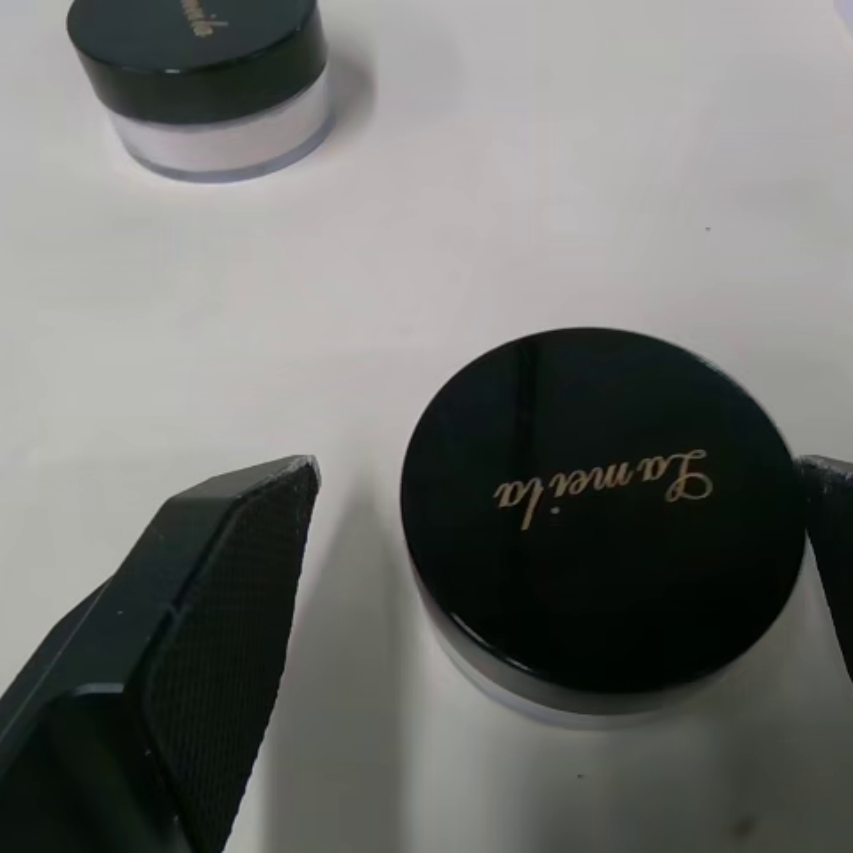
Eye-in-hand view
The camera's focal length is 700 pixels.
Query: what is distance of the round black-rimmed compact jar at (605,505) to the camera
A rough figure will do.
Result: 9 centimetres.
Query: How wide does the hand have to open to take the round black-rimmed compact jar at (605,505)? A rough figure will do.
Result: 5 centimetres.
